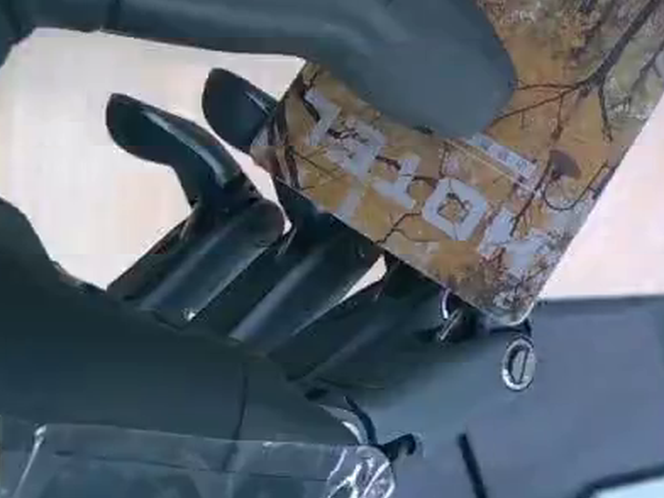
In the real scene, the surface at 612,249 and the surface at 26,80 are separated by 32 cm, point to point.
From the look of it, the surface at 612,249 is 42 cm from the camera.
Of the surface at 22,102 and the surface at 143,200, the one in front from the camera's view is the surface at 22,102.
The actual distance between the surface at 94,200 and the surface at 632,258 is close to 30 cm.
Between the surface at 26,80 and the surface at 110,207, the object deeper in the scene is the surface at 110,207.
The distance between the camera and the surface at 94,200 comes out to 32 cm.
